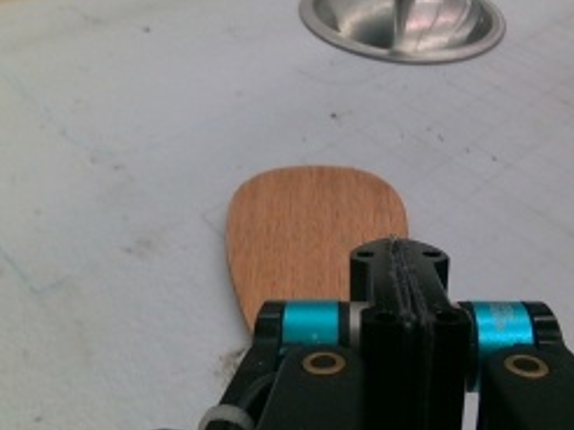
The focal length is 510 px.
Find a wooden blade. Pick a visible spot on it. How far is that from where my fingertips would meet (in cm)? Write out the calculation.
Where the fingertips would meet: pixel (391, 288), depth ≈ 11.2 cm
Wooden blade: pixel (309, 211), depth ≈ 21.8 cm
Ahead = object depth - fingertip depth = 21.8 - 11.2 = 10.6 cm
Right of the fingertips ≈ -2.5 cm
Down from the fingertips ≈ -2.7 cm
Distance = √(ahead² + right² + down²) = √(10.6² + (-2.5)² + (-2.7)²) = 11.2 cm
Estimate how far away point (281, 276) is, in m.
0.195
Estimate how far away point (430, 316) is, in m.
0.075
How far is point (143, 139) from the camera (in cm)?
25.3
